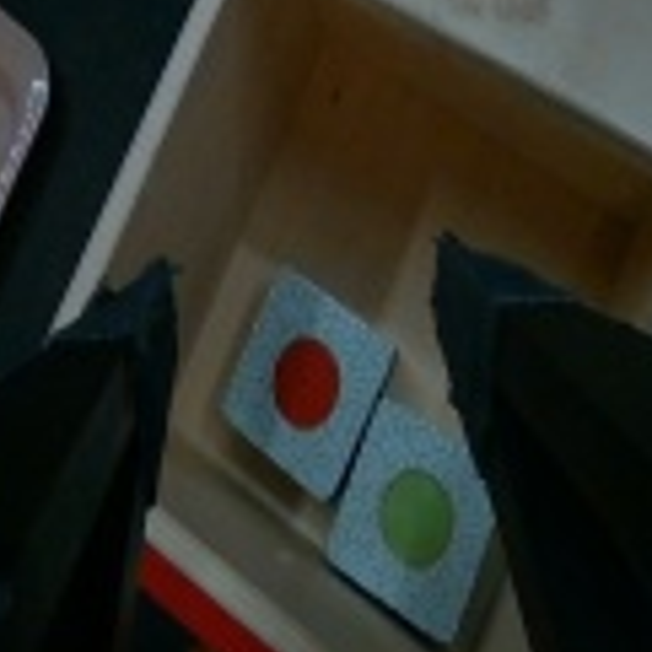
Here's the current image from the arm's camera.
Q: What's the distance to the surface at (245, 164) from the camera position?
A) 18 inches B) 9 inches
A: B
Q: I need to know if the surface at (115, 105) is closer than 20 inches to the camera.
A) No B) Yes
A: B
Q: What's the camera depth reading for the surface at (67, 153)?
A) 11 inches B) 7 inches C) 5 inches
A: A
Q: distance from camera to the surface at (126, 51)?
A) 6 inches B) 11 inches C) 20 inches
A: B
